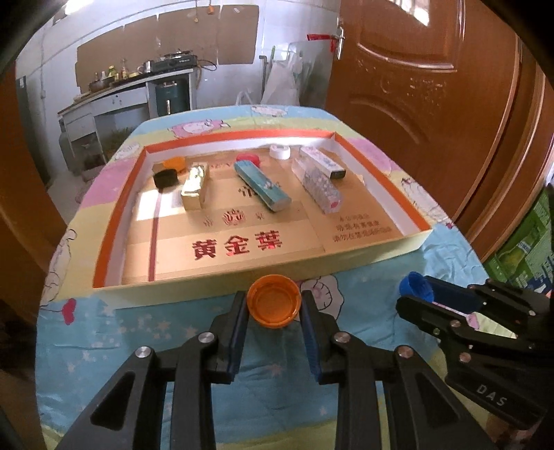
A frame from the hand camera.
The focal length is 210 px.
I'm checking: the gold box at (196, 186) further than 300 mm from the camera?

No.

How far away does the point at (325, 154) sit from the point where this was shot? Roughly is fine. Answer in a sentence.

Along the camera's viewing axis, the point at (325, 154) is 305 mm out.

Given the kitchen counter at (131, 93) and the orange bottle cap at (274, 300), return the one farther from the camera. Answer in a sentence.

Of the kitchen counter at (131, 93) and the orange bottle cap at (274, 300), the more distant from the viewpoint is the kitchen counter.

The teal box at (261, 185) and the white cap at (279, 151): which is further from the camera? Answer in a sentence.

Seen from the camera, of the teal box at (261, 185) and the white cap at (279, 151) the further one is the white cap.

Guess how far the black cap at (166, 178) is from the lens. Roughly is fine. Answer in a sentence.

The camera's distance to the black cap at (166, 178) comes out to 213 mm.

